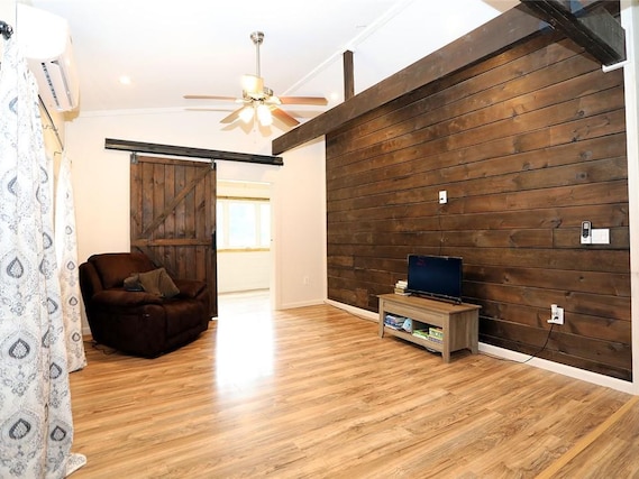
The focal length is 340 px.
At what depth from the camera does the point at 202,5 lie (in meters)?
2.55

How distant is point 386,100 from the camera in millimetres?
3337

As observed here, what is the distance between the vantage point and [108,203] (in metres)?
4.43

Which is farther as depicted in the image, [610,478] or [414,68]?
[414,68]

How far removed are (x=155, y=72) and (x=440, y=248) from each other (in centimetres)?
356

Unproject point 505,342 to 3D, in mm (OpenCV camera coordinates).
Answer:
(1731, 960, 3140)

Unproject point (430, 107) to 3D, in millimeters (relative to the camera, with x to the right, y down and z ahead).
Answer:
(1249, -1487, 3808)

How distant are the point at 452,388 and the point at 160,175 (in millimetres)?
4335

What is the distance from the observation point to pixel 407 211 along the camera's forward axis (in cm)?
417

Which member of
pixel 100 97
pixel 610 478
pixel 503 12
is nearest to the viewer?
pixel 610 478

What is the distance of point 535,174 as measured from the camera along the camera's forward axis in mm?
2875

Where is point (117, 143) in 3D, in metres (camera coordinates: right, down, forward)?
(-2.61, -1.25, 4.43)

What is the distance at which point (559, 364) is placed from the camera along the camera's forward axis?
2744 mm

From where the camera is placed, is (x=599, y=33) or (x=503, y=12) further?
(x=503, y=12)

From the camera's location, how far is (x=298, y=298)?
5.69 m

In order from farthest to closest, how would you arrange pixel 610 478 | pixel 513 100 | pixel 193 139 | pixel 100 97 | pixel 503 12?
pixel 193 139
pixel 100 97
pixel 513 100
pixel 503 12
pixel 610 478

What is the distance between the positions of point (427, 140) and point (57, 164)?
3.95m

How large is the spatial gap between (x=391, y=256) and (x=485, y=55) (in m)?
2.50

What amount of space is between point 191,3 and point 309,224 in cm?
370

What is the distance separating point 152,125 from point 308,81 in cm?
223

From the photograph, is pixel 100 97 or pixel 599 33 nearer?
pixel 599 33

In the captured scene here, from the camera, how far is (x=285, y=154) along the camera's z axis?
5601 mm

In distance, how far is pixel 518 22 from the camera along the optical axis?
234cm
